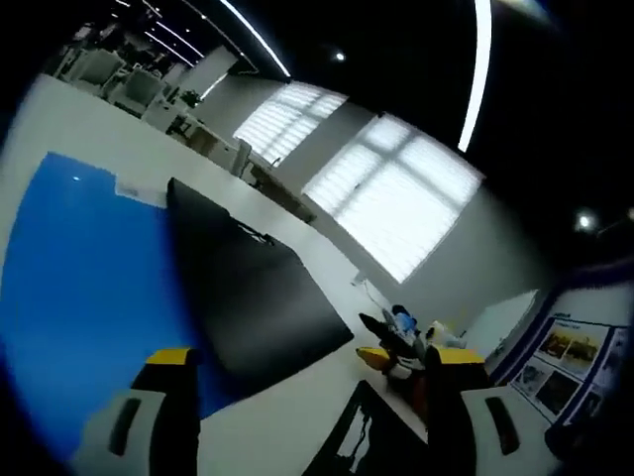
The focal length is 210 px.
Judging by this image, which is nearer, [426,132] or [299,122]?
[426,132]

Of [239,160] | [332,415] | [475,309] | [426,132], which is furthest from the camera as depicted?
[426,132]

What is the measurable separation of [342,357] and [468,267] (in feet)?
7.460

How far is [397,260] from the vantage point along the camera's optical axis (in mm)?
2182

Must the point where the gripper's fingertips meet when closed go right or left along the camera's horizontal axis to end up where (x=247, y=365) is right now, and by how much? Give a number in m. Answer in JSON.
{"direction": "left", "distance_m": 0.049}

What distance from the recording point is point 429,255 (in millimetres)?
2046

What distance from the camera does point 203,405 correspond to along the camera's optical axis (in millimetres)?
85

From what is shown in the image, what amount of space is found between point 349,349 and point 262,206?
0.583 meters

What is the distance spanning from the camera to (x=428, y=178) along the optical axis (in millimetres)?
2146

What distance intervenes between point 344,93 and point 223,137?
2670mm

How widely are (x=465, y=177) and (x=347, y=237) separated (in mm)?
1716

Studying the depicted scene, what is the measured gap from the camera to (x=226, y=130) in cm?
377.6

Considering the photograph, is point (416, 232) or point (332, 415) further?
point (416, 232)

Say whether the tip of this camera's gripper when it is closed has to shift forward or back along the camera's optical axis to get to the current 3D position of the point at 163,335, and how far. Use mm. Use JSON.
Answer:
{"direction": "back", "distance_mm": 25}

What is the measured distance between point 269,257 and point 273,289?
88 millimetres

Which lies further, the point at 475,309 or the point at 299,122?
the point at 299,122

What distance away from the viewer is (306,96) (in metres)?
3.101

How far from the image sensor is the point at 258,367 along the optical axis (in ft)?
0.476

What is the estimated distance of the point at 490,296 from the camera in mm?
1674

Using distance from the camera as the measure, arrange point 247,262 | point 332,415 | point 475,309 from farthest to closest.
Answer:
1. point 475,309
2. point 247,262
3. point 332,415

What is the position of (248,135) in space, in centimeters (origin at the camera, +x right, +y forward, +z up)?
(-127.1, 343.5, 224.1)

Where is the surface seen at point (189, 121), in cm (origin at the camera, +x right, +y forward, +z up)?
(-184.5, 224.5, 193.3)

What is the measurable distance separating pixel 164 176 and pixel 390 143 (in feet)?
9.128

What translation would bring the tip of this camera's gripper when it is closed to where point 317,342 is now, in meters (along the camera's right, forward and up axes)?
(0.007, 0.126, -0.065)

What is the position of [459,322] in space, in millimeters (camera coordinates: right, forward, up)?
(1578, 1791, -768)

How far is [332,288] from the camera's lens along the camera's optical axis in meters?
0.578

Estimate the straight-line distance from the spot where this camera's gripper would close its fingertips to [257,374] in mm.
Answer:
62
